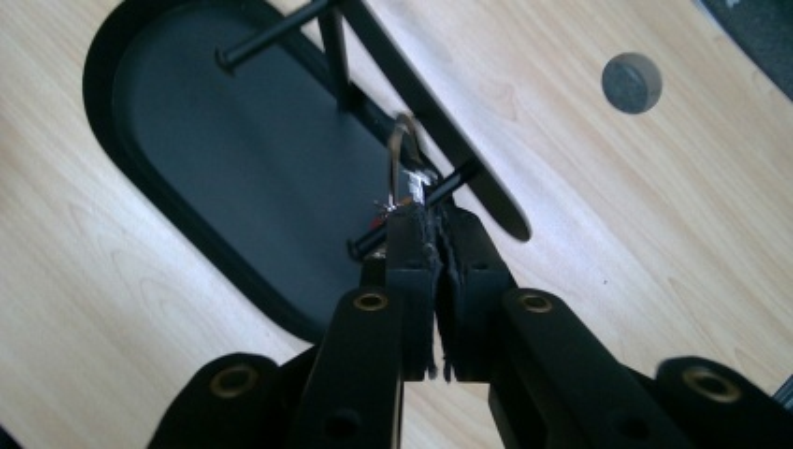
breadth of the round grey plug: 0.05 m
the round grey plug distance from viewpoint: 0.32 m
